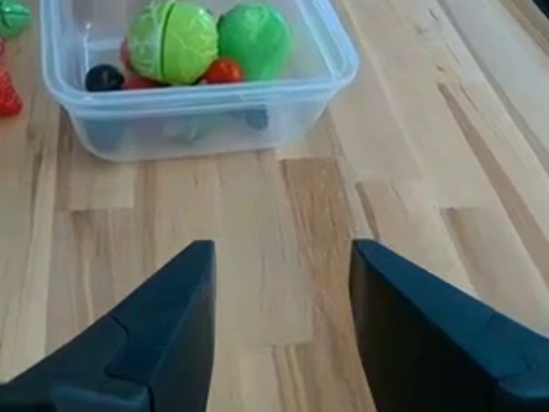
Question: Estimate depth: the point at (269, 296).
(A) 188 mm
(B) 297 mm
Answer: B

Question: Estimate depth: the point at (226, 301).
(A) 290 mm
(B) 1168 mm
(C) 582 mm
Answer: A

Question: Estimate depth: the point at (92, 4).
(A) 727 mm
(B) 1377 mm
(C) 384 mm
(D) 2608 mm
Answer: C

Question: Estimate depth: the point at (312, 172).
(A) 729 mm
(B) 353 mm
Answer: B

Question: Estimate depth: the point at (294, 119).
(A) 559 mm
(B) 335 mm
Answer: B

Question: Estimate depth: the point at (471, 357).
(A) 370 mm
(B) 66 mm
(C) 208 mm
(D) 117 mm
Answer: B

